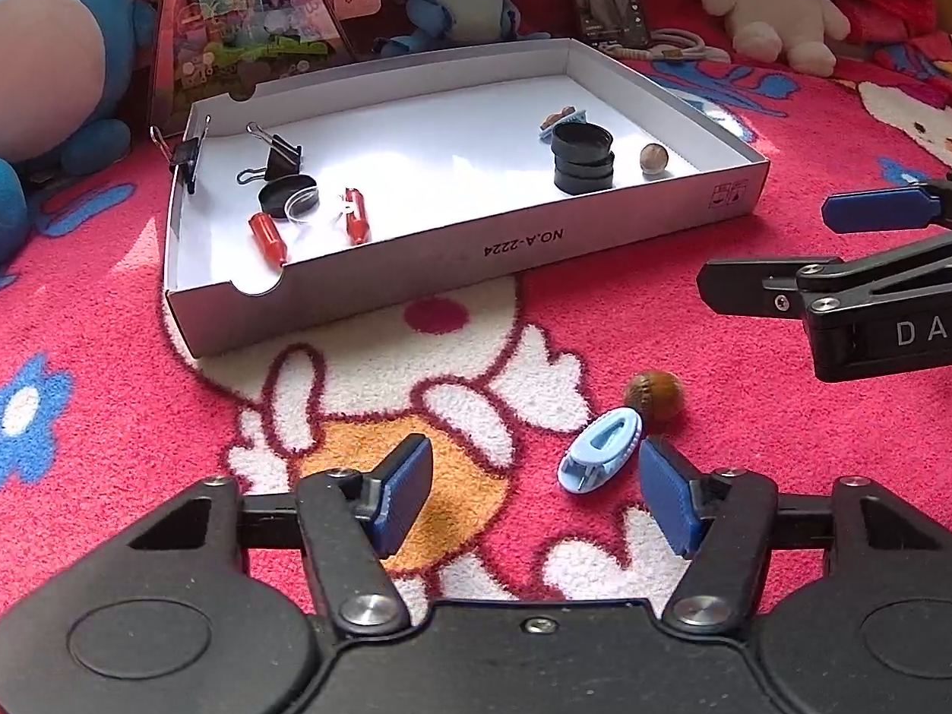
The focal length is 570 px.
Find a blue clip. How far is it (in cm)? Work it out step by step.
Pixel: (608, 441)
Edge pixels: (582, 432), (619, 469)
Apparent span = √((619 − 582)² + (469 − 432)²) = 52 px
Actual span ≈ 1.7 cm
Depth = focal length × actual span / apparent span = 570 × 1.7 / 52 = 18.6 cm
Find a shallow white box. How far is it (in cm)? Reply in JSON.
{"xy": [435, 136], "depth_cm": 34.7}
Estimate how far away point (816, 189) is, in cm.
32.9
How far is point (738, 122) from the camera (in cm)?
40.1
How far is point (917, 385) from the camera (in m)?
0.215
